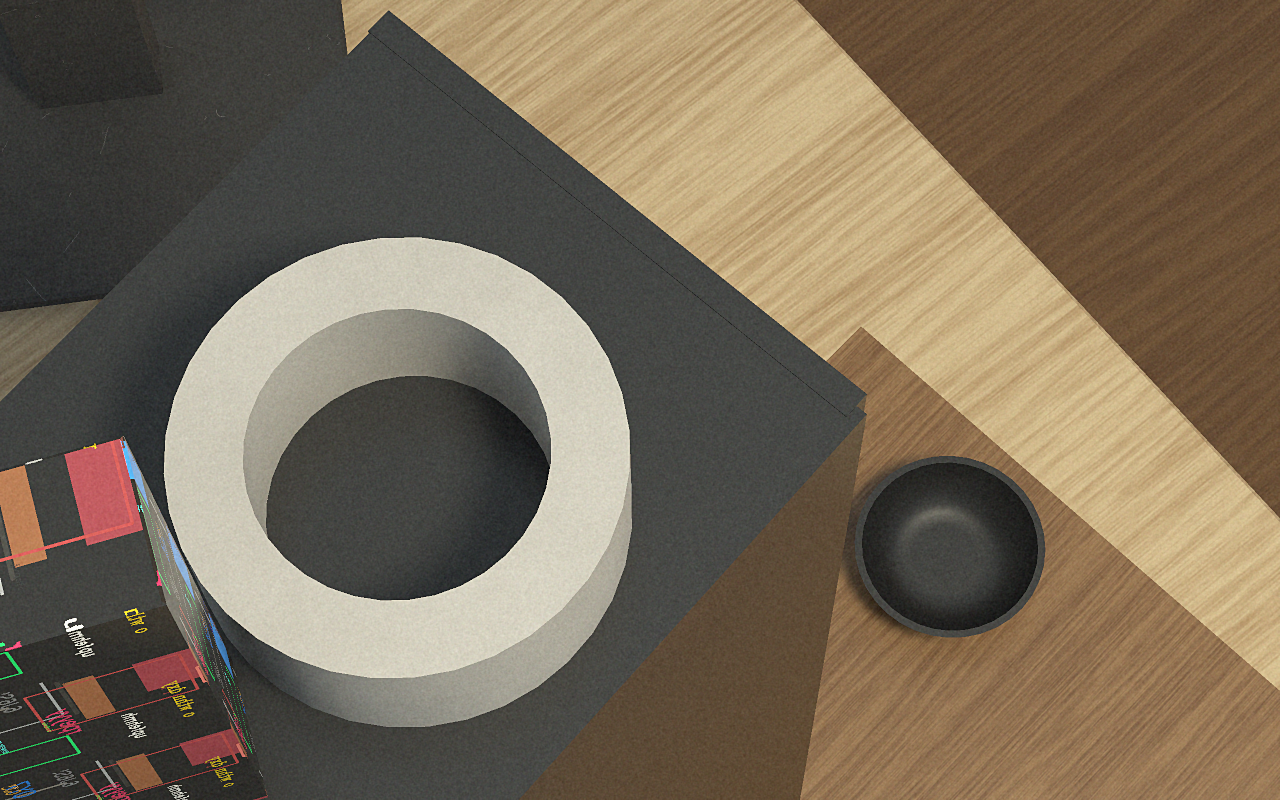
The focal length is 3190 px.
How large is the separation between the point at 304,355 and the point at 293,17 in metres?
0.644

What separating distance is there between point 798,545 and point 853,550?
464 mm

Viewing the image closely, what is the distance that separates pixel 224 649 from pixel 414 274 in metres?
0.105

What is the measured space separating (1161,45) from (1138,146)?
0.087 meters

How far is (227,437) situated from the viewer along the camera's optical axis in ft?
2.578

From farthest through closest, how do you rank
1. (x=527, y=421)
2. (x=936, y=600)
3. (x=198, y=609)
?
(x=936, y=600) → (x=527, y=421) → (x=198, y=609)

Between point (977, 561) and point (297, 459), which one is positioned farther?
point (977, 561)

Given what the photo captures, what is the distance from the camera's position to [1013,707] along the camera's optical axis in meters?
1.321

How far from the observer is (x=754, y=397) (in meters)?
0.839

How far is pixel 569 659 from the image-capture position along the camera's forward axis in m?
0.815

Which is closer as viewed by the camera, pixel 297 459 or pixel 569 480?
pixel 569 480

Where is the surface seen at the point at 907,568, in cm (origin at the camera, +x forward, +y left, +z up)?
(133.8, -11.2, -7.1)

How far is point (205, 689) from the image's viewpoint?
702mm

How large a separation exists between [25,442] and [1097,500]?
2.057 ft

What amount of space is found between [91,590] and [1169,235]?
1.821 m

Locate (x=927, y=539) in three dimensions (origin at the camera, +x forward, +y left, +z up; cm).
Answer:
(134.2, -12.1, -5.9)

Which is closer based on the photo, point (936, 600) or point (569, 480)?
point (569, 480)

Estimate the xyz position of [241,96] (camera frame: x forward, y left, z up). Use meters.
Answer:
(1.409, 0.176, 0.134)

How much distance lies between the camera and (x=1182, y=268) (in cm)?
237.4

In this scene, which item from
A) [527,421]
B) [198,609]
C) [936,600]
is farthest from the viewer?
[936,600]

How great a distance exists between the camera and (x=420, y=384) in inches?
33.12

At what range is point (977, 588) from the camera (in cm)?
133.5

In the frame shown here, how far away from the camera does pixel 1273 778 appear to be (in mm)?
1310
